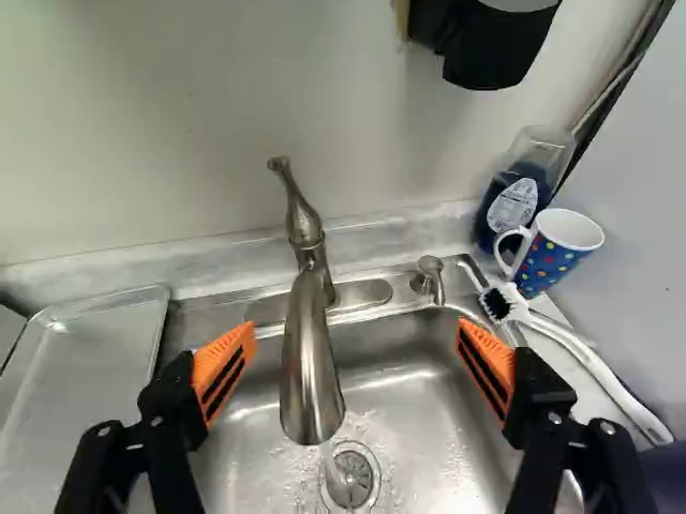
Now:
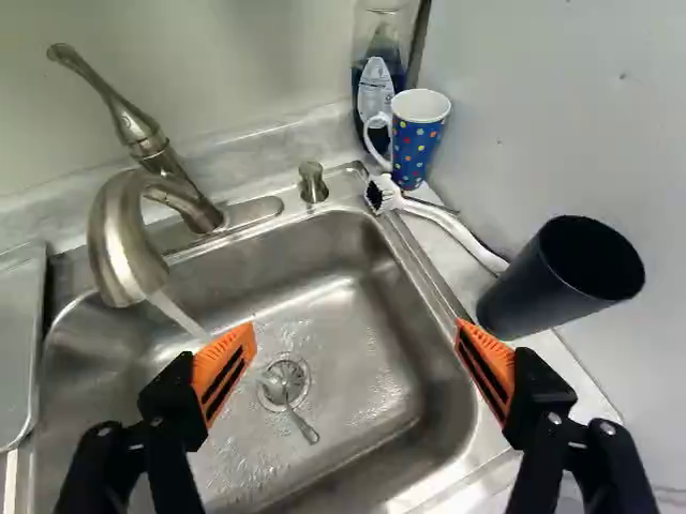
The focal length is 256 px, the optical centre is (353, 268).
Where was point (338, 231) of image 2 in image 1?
[437, 325]
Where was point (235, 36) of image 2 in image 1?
[396, 145]
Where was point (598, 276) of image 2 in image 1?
out of view
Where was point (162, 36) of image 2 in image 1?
[337, 140]
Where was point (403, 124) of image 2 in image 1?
[550, 246]
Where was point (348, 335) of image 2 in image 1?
[428, 439]
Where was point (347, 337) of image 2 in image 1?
[426, 442]
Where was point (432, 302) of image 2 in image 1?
hidden
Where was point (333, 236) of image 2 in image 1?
[431, 328]
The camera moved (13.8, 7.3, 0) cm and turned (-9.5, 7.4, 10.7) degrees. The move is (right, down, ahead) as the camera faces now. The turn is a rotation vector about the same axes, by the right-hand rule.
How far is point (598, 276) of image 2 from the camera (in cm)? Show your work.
Same point in image 1: out of view, so can't triangulate
Depth by eye ~ 24.5 cm
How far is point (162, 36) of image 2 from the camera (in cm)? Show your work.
Same point in image 1: (337, 140)
Lens distortion: too large to triangulate
Depth by eye ~ 31.0 cm
